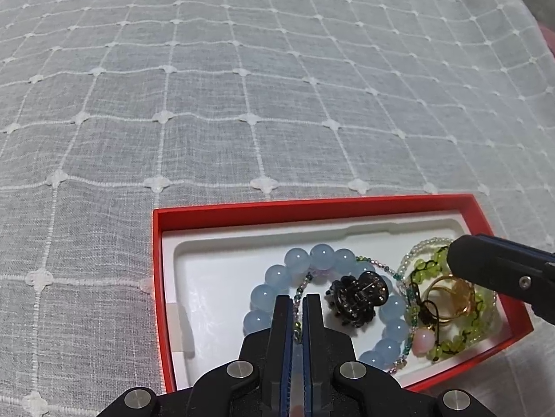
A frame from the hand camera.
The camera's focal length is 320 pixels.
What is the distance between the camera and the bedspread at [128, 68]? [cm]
26
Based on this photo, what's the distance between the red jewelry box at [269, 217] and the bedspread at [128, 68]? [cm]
24
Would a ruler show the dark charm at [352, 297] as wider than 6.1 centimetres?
Nope.
